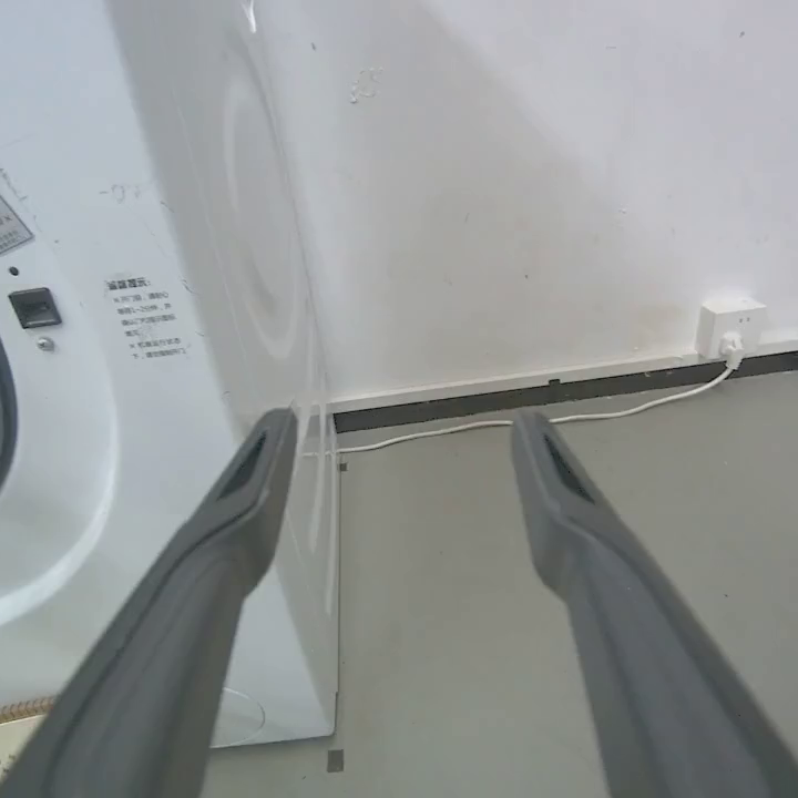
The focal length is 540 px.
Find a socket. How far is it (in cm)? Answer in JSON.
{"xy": [737, 314], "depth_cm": 91.7}
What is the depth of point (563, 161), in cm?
79.2
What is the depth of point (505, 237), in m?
0.843
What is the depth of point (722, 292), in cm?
91.2
